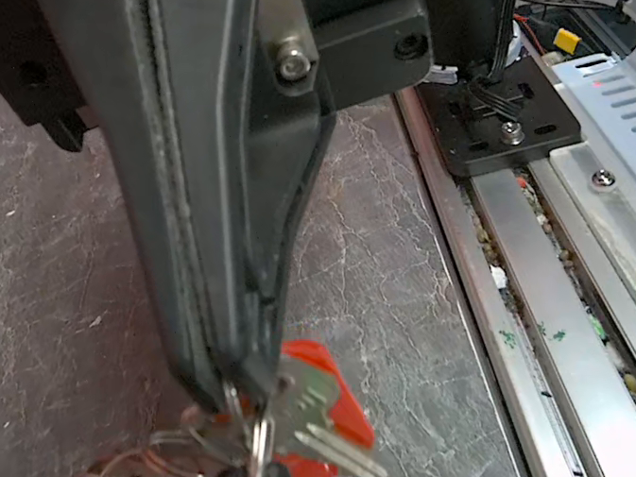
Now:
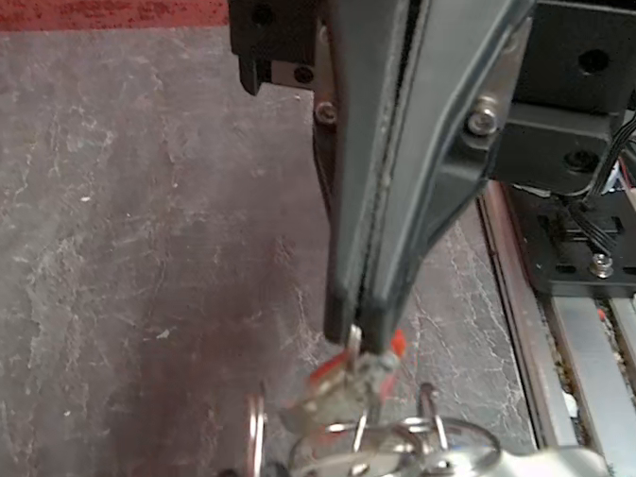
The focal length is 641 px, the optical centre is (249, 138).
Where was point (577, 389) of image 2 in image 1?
[504, 260]
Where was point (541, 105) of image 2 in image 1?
moved
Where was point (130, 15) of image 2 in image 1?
hidden
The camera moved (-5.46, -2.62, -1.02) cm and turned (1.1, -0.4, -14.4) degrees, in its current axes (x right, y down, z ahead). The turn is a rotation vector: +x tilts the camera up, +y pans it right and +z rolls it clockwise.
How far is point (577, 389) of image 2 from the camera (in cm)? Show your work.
Match in image 1: (504, 260)
Lens distortion: small, but non-square pixels can throw off triangulation
Estimated depth ≈ 30.9 cm
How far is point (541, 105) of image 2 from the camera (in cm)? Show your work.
Match in image 1: it moved, so can't triangulate
Estimated depth ≈ 16.0 cm
